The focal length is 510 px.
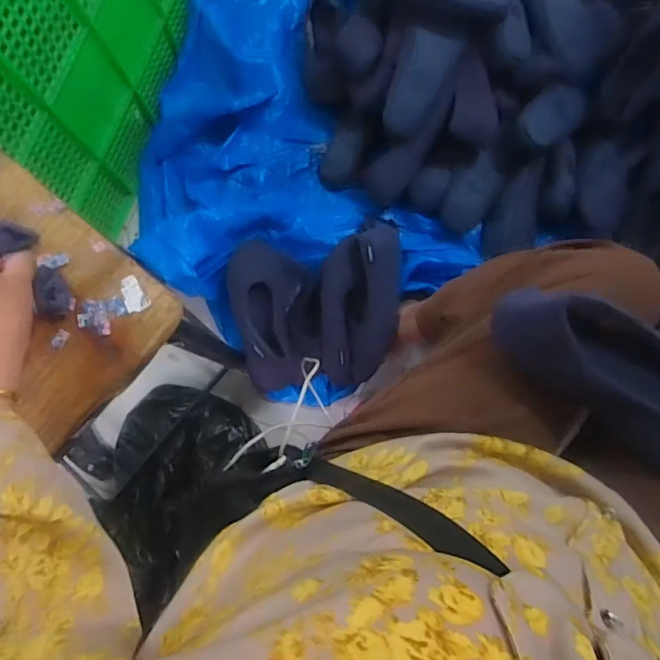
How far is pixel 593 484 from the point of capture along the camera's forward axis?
42.3 cm

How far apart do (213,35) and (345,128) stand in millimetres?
308

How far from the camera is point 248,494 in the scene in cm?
43.9

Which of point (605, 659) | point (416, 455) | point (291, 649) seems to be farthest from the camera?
point (416, 455)

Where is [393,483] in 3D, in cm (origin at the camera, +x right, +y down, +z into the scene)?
(4.8, 11.9, 39.4)

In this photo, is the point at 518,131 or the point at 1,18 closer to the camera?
the point at 1,18

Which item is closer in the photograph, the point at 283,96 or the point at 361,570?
the point at 361,570

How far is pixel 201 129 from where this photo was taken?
1005 mm

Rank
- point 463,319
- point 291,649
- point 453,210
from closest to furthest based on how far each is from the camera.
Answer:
point 291,649 < point 463,319 < point 453,210

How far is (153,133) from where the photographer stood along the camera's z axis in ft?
3.268

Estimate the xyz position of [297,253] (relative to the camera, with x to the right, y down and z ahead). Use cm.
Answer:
(-6.1, -13.8, 92.5)

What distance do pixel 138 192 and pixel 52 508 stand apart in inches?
31.68

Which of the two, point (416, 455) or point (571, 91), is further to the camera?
point (571, 91)

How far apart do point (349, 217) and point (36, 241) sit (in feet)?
2.001

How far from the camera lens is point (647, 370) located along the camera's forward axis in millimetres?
433

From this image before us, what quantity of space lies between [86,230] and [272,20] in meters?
0.819

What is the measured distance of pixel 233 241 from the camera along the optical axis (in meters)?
0.902

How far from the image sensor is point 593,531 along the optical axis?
36.9 cm

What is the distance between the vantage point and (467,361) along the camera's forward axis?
0.467 meters

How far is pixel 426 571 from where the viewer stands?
0.801 ft

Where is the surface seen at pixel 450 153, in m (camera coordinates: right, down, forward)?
(0.212, -0.315, 0.926)

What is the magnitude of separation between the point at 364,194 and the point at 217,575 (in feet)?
2.507

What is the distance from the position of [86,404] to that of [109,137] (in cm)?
64.4
